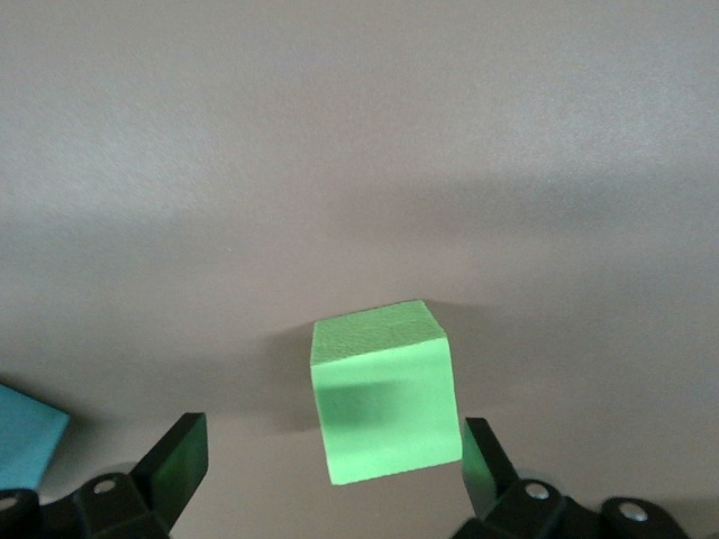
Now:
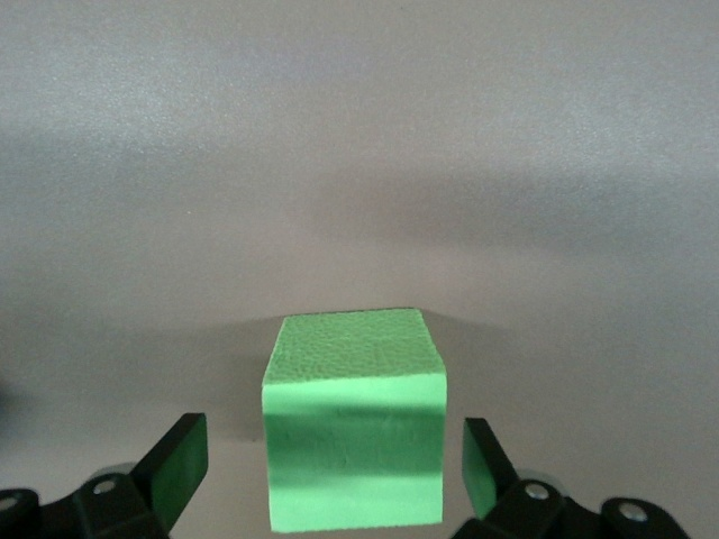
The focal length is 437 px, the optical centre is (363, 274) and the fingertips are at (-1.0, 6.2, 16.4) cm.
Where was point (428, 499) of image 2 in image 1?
[449, 440]
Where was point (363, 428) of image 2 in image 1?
[391, 389]
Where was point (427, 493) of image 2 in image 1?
[447, 436]
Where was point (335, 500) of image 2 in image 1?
[377, 451]
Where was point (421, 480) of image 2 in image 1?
[441, 425]
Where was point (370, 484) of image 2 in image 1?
[402, 435]
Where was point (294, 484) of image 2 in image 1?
[345, 443]
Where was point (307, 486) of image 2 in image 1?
[354, 443]
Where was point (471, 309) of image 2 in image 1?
[464, 293]
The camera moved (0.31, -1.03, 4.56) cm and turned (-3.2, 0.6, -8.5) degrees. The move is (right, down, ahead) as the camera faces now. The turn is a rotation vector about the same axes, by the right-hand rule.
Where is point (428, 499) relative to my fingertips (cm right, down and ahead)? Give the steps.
Same point in image 1: (449, 440)
Lens distortion: small
Corrected for the turn = (449, 440) rotated by (3.2, -0.6, 8.5) degrees = (419, 423)
Parallax in y = 423 − 499 = -76 px
Pixels from centre = 423 − 274 = 149 px
Depth = (focal length × move down − pixels from centre × move ahead) ÷ parallax = (437 × (-1.03) − 149 × 4.56) ÷ (-76) = (-450.11 − 679.44) ÷ (-76) = -1129.55 ÷ (-76) = 14.9 cm
Right of the camera = (x − centre x) × depth ÷ focal length = (428 − 363) × 14.9 ÷ 437 = 2.2 cm
Down from the camera = (y − centre y) × depth ÷ focal length = (499 − 274) × 14.9 ÷ 437 = 7.7 cm
Offset = (right, down, depth) − fingertips = (2.2, 7.7, 14.9) − (-1.0, 6.2, 16.4) = (3.2, 1.5, -1.5) cm
Would closing now pinch that exact spot? maybe
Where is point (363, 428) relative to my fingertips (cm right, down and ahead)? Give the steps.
Same point in image 1: (391, 389)
Lens distortion: small
Corrected for the turn = (391, 389) rotated by (3.2, -0.6, 8.5) degrees = (371, 366)
Parallax in y = 366 − 428 = -62 px
Pixels from centre = 366 − 274 = 92 px
Depth = (focal length × move down − pixels from centre × move ahead) ÷ parallax = (437 × (-1.03) − 92 × 4.56) ÷ (-62) = (-450.11 − 419.52) ÷ (-62) = -869.63 ÷ (-62) = 14.0 cm
Right of the camera = (x − centre x) × depth ÷ focal length = (363 − 363) × 14.0 ÷ 437 = 0.0 cm
Down from the camera = (y − centre y) × depth ÷ focal length = (428 − 274) × 14.0 ÷ 437 = 4.9 cm
Offset = (right, down, depth) − fingertips = (0.0, 4.9, 14.0) − (-1.0, 6.2, 16.4) = (1.0, -1.3, -2.4) cm
Would closing now pinch that exact spot? maybe
